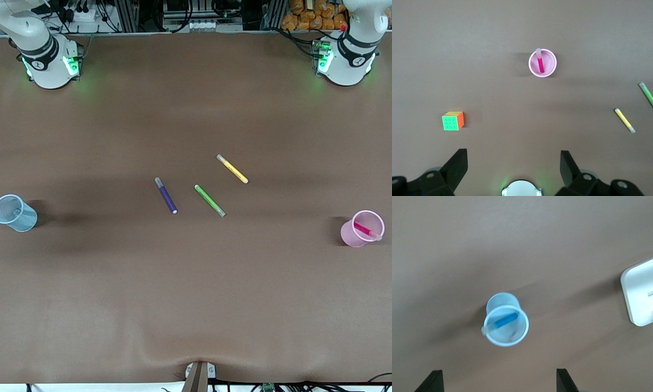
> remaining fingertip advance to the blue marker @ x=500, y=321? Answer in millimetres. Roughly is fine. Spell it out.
Two hundred eighty-seven millimetres.
